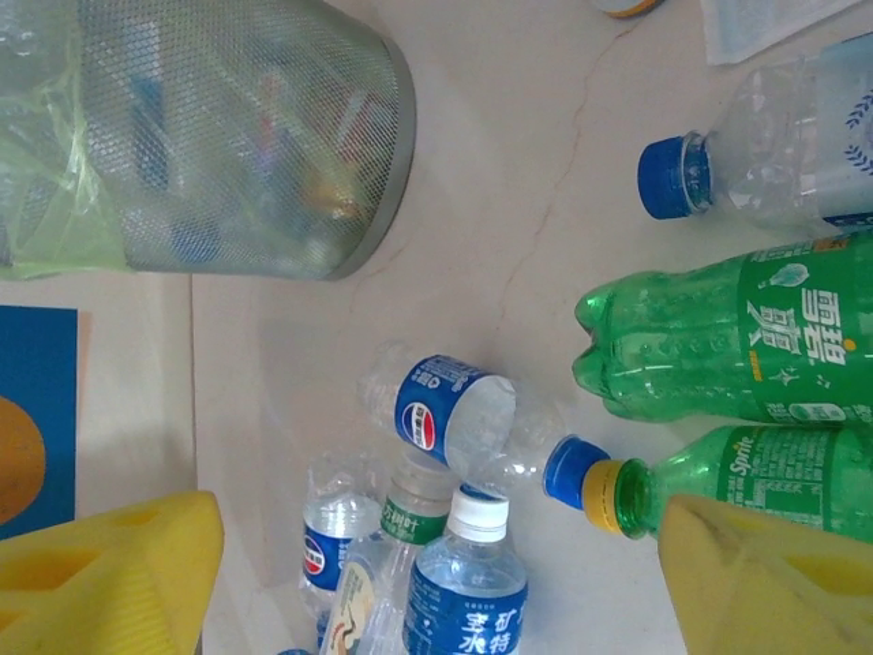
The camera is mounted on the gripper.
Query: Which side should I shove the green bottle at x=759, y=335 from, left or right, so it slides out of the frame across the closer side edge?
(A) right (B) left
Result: B
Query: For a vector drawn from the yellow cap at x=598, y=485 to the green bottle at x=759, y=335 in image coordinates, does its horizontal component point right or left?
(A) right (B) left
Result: A
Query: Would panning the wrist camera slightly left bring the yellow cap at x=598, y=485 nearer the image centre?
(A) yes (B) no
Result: B
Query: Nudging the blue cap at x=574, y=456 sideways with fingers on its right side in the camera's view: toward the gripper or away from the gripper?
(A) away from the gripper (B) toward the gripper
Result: B
